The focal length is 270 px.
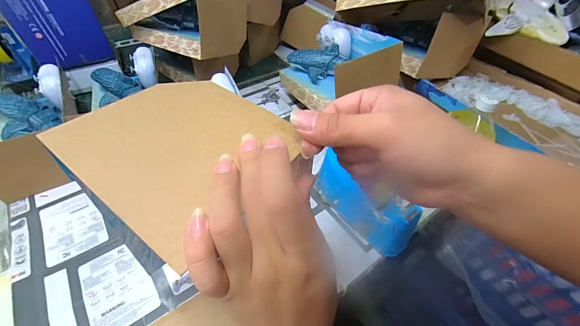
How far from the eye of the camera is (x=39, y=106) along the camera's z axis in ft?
1.869

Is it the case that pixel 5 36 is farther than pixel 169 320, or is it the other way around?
pixel 5 36

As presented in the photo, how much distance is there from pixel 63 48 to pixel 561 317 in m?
1.183

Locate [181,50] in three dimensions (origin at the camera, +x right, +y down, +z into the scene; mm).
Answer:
(-260, -269, 634)

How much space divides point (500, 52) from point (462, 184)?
26.06 inches

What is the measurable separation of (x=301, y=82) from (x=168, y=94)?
456 millimetres

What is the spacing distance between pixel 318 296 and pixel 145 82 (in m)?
0.670

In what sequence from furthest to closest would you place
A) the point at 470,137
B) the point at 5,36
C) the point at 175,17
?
the point at 5,36 > the point at 175,17 > the point at 470,137

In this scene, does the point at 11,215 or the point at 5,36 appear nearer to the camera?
the point at 11,215

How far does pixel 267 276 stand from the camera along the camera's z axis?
148 mm

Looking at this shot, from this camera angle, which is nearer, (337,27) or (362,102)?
(362,102)

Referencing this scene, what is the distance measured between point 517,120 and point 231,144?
2.034ft

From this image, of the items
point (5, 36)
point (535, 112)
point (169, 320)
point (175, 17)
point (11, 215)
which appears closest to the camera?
point (169, 320)

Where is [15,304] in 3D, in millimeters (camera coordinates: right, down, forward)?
(-401, 207, 387)

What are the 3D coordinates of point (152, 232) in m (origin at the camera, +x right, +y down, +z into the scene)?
(-0.077, 0.039, 0.149)

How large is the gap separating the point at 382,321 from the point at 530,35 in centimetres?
103.2

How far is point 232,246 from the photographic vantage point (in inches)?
5.51

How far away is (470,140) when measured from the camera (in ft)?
0.522

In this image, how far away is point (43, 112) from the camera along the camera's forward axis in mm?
575

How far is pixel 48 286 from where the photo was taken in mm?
404

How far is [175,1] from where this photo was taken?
592 mm

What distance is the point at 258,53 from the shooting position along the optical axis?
87.7 centimetres

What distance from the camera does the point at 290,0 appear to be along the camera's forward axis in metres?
0.988
